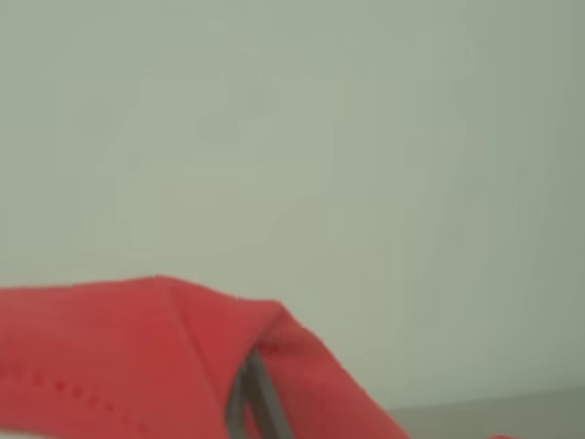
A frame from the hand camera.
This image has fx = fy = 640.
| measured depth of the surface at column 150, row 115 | 58 cm |
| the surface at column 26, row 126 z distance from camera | 56 cm |
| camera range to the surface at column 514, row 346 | 68 cm |
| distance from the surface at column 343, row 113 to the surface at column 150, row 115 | 17 cm |
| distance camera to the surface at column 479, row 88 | 62 cm |
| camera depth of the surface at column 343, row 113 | 60 cm |
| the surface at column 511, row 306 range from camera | 67 cm |
